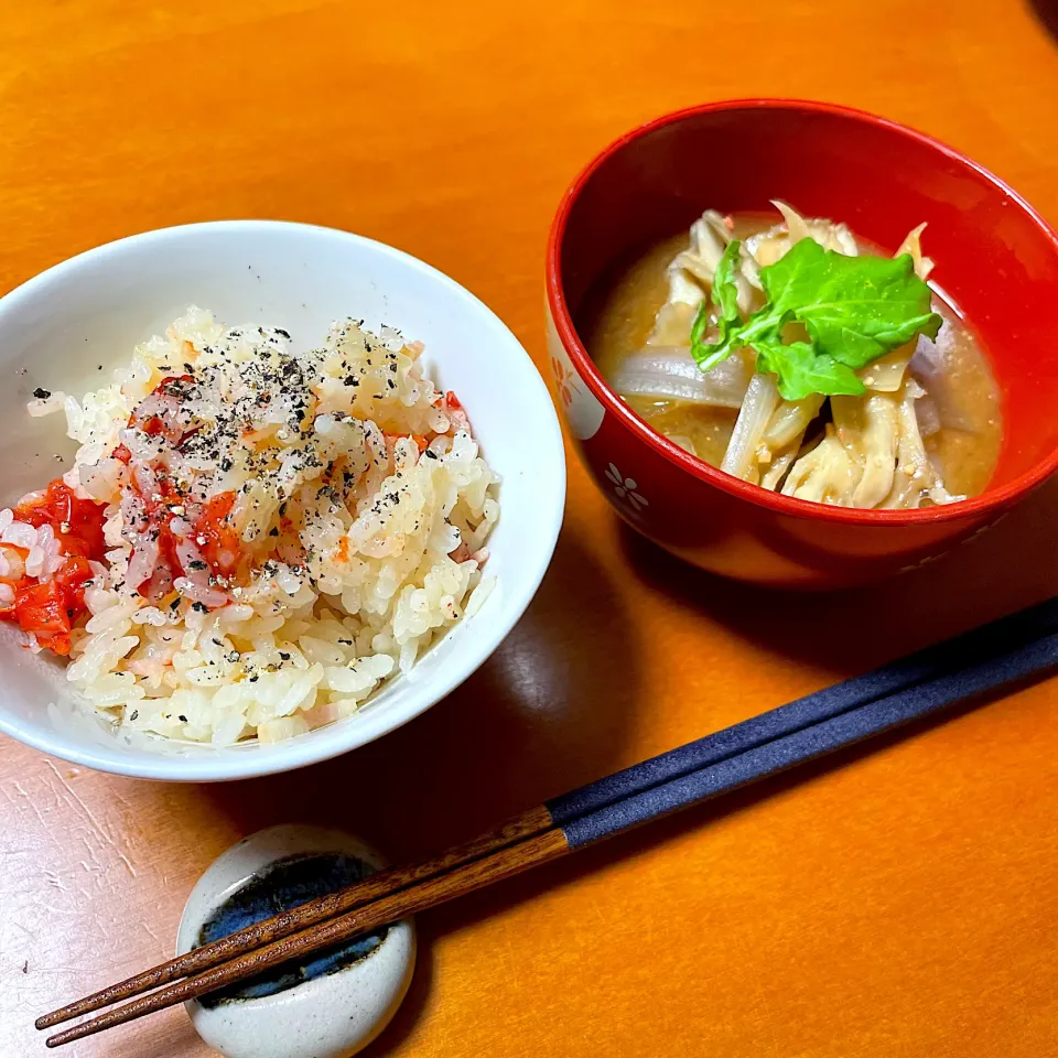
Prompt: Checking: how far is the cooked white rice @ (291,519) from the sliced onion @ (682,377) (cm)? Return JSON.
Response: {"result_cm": 8.9}

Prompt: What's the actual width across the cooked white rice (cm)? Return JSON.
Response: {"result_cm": 9.0}

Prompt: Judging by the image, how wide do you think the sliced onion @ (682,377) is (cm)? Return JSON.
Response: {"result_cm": 1.1}

